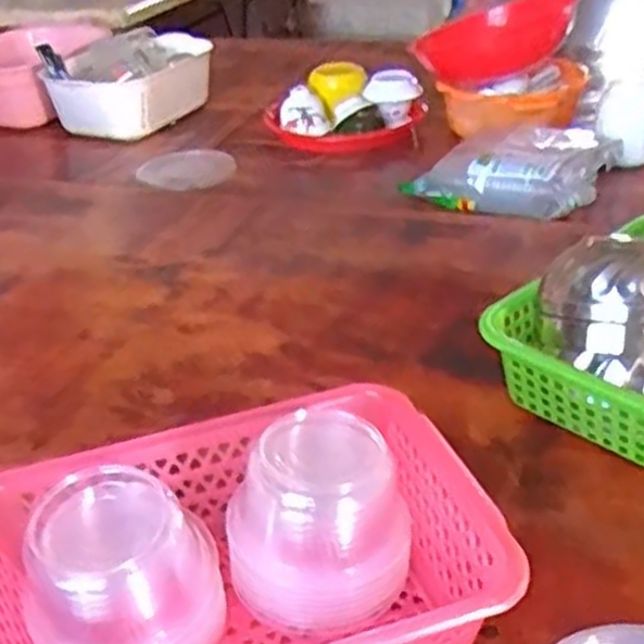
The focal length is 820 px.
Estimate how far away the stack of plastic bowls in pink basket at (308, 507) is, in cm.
51.6
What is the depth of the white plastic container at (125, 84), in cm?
141.7
